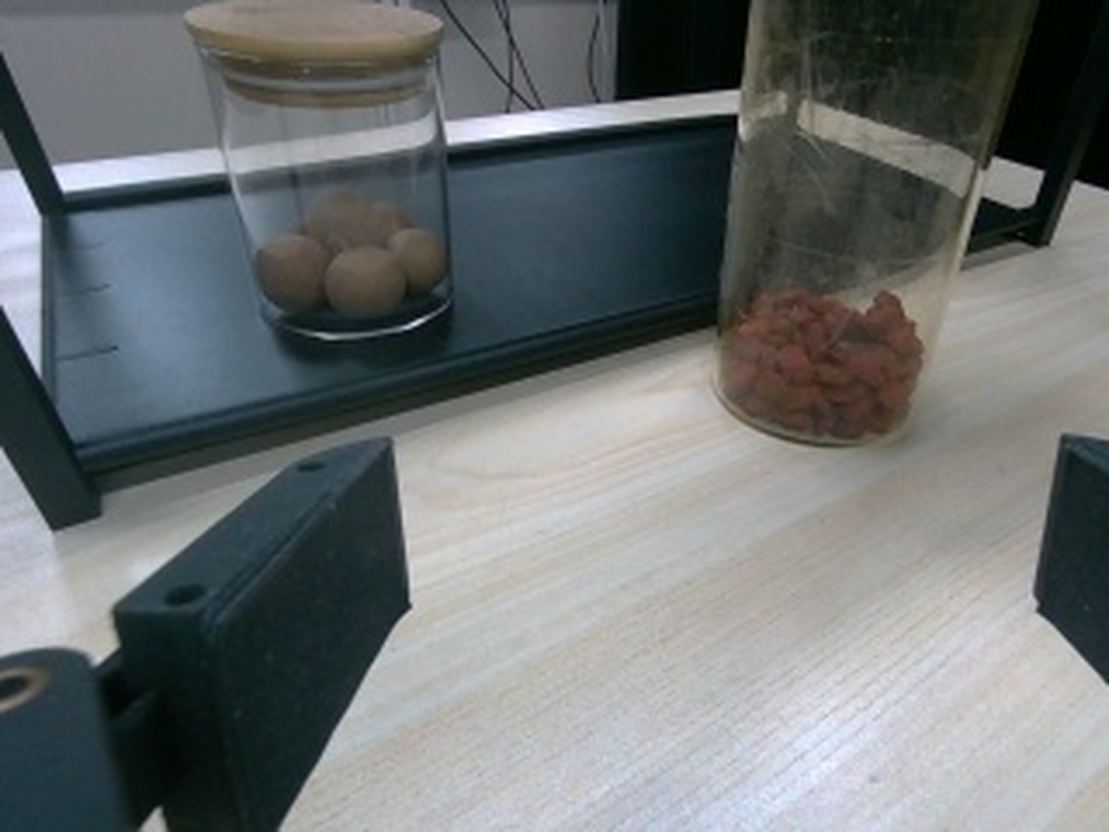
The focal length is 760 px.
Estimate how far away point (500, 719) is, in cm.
14.1
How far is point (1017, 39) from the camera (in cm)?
16.4
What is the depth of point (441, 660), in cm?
15.1
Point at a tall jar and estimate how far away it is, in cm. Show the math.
Position in the image: (324, 67)
Edges: (229, 172), (444, 163)
Apparent size = √((444 - 229)² + (172 - 163)²) = 215 px
Real size ≈ 5.9 cm
Depth = focal length · real size / apparent size = 760 · 5.9 / 215 = 20.9 cm
